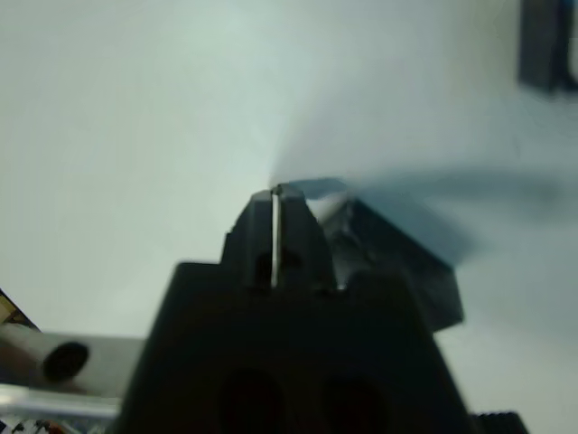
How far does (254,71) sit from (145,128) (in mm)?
60

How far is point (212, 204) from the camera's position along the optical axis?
0.131 metres

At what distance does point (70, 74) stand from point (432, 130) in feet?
0.495

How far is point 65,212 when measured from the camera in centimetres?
18.2

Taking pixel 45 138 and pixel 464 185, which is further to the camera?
pixel 45 138

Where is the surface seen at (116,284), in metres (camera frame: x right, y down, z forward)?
(-0.126, 0.053, 0.214)

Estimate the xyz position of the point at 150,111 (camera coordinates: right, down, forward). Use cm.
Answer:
(-5.3, -4.6, 11.5)

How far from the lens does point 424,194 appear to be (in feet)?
0.304

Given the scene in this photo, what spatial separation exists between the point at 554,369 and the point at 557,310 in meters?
0.038

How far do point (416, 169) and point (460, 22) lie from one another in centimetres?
4.1

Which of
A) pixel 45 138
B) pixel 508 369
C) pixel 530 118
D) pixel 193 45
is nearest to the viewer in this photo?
pixel 530 118

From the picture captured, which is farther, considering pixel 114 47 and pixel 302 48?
pixel 114 47

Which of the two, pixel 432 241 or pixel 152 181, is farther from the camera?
pixel 152 181

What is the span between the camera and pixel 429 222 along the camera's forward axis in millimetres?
97

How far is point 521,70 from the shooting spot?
67mm

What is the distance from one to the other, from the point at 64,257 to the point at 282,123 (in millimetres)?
225

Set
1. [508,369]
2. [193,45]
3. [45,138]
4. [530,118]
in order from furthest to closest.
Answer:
[45,138], [508,369], [193,45], [530,118]

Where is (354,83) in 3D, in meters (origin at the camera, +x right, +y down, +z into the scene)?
(0.025, -0.042, 0.083)

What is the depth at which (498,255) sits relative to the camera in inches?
3.73

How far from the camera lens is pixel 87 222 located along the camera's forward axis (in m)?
0.180

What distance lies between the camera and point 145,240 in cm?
16.6

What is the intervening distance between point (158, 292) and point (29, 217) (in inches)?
4.74

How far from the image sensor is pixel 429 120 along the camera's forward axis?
8.1cm
